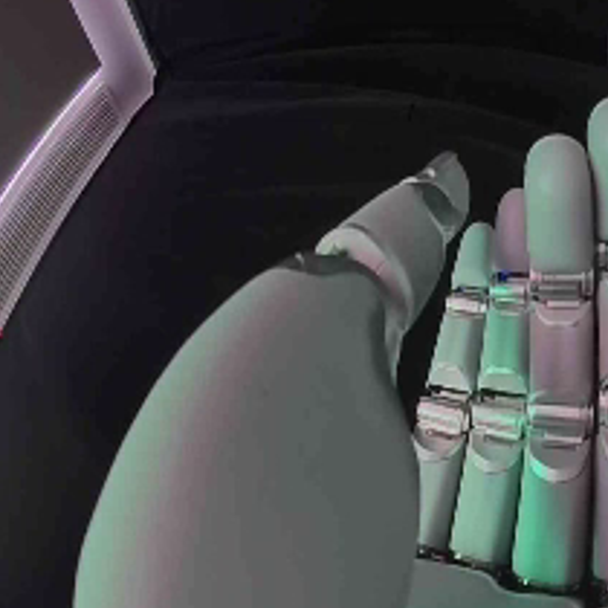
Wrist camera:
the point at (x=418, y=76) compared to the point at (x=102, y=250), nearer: the point at (x=418, y=76)
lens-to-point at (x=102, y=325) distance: 90.4 centimetres
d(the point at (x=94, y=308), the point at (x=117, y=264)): 10.6 centimetres
